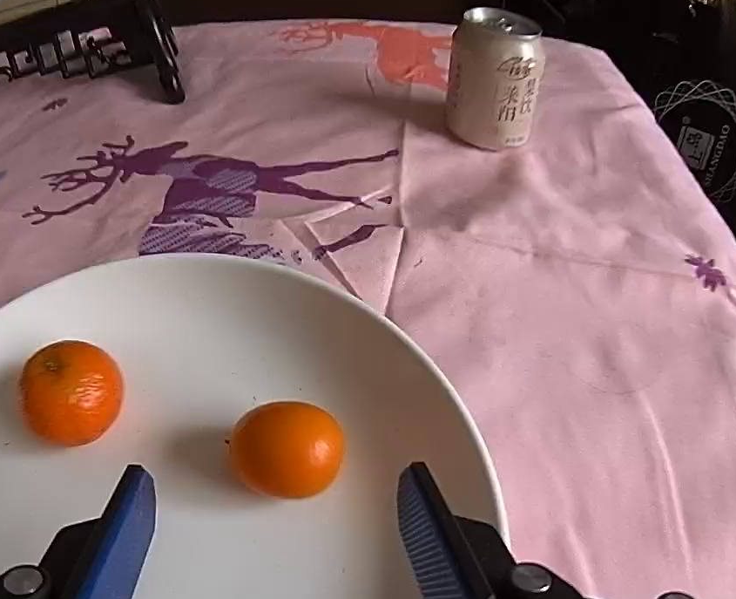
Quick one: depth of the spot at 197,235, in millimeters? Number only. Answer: 281
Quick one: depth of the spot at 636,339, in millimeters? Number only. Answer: 250
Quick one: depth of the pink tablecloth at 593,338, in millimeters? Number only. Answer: 250
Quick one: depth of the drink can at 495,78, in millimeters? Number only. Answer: 324
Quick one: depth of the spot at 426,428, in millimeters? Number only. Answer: 188
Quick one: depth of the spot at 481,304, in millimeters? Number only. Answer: 262
